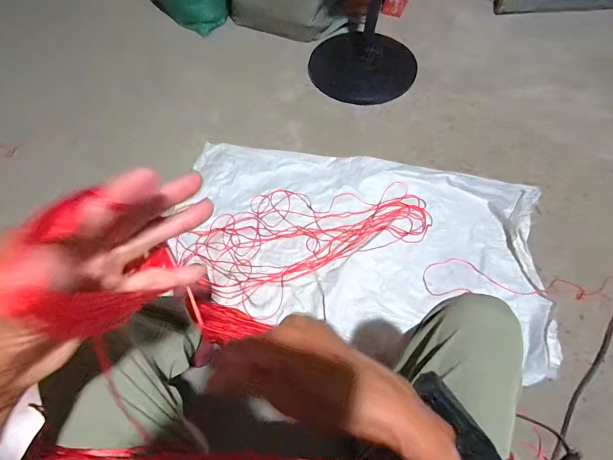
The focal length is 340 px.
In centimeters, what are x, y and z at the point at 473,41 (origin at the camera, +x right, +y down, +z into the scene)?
(70.0, -79.3, 144.4)

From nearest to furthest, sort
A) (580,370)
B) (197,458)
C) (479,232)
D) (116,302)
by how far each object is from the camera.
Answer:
(116,302) < (197,458) < (580,370) < (479,232)

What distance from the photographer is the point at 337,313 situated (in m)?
0.828

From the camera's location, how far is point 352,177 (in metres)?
1.015

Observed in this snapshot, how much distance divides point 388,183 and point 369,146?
227 mm

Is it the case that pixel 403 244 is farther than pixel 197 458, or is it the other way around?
pixel 403 244

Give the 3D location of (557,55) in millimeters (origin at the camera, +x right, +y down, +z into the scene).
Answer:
(979, -680, 1342)

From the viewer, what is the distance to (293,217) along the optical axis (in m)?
0.957

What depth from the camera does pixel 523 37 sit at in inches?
55.25

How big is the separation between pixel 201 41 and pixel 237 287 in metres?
0.946

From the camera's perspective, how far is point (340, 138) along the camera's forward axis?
118.1cm

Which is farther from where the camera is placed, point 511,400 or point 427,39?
point 427,39

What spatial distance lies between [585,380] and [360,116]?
933mm

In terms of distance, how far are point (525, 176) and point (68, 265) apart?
3.671 ft

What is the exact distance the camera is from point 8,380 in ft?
0.600

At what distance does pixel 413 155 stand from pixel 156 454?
3.447ft

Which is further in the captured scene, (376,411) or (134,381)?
(134,381)

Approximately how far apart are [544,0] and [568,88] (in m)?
0.381

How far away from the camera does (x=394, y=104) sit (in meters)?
1.155

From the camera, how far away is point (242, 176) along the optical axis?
3.349ft

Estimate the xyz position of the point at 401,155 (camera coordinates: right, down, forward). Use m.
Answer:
(0.315, -0.248, 1.140)

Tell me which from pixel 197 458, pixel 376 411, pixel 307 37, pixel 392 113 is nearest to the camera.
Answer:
pixel 376 411

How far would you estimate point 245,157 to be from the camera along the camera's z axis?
41.50 inches
